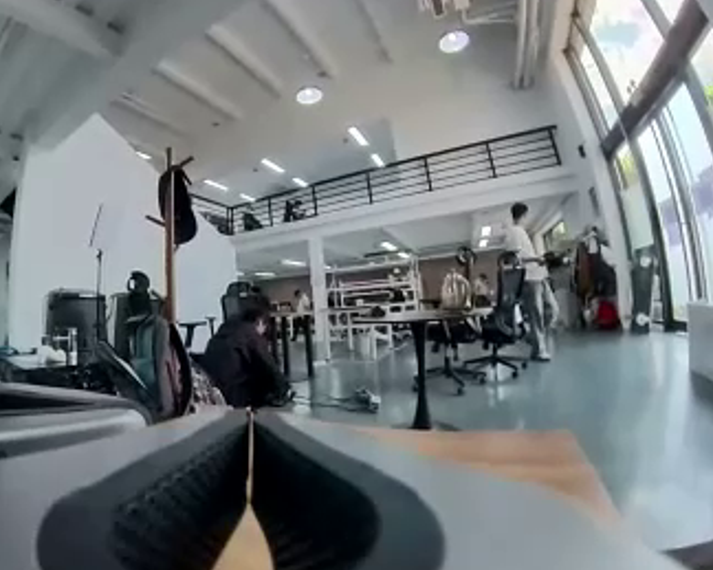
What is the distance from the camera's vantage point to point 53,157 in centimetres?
226.4

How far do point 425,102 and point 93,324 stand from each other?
237.66 inches

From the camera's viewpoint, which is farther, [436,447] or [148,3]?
[148,3]

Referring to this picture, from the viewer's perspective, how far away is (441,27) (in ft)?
14.826

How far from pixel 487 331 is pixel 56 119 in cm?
414.7

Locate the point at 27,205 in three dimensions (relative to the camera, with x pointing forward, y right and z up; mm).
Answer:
(2006, -2952, 688)

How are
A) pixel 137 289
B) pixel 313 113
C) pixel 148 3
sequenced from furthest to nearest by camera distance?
1. pixel 313 113
2. pixel 137 289
3. pixel 148 3

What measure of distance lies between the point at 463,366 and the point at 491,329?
46.1cm

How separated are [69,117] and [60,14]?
95.5 cm

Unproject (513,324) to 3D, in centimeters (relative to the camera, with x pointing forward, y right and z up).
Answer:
(312.1, 144.9, -37.0)

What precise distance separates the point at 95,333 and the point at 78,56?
242.6 cm

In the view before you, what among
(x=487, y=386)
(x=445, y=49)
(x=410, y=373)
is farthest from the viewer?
(x=445, y=49)

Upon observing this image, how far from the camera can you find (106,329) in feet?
8.802

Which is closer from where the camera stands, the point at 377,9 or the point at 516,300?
the point at 516,300

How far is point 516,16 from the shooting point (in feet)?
13.664

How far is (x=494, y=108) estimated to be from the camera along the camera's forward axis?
17.671 feet

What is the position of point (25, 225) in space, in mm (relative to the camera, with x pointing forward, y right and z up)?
(1990, -2929, 487)

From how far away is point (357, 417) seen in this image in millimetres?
2357

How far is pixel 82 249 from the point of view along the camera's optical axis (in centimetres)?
261.1

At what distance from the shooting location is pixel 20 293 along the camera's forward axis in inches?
76.60

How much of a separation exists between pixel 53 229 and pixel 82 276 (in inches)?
22.33

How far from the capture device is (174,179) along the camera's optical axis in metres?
1.052

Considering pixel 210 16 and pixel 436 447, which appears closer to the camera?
pixel 436 447
